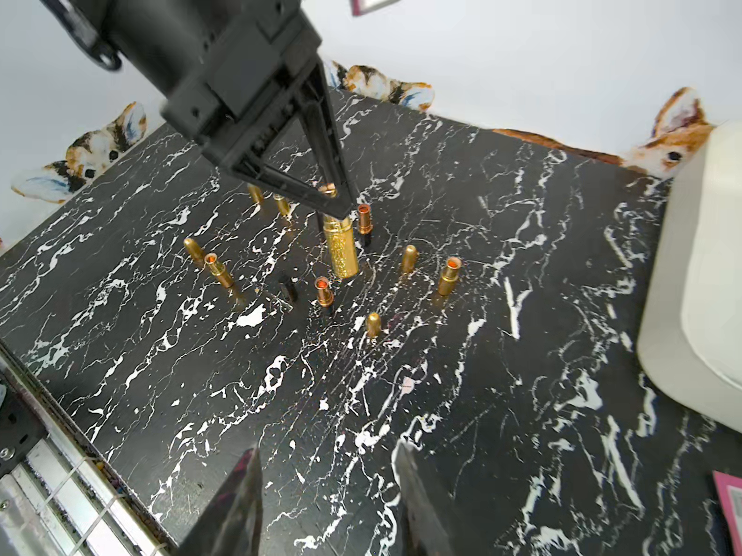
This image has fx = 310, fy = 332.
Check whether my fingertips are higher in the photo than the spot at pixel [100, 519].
Yes
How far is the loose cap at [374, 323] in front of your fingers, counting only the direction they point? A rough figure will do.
255 mm
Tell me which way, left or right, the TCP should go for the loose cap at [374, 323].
Right
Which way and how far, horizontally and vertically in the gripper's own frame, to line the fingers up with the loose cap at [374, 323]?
48 mm to the right, then 121 mm down
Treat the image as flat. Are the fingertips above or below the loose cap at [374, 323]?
Below
